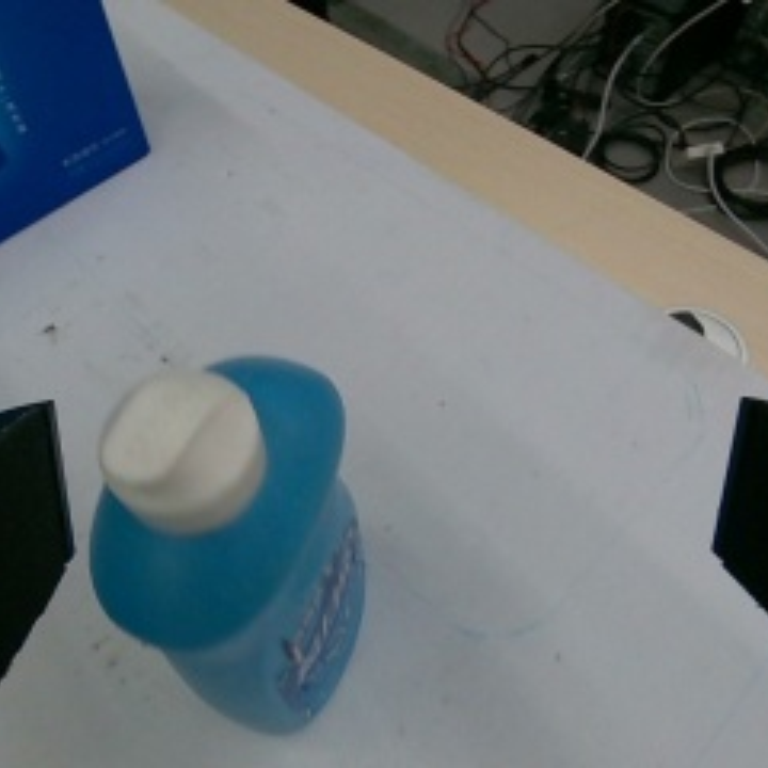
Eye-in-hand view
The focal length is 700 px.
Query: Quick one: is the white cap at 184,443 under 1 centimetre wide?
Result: no
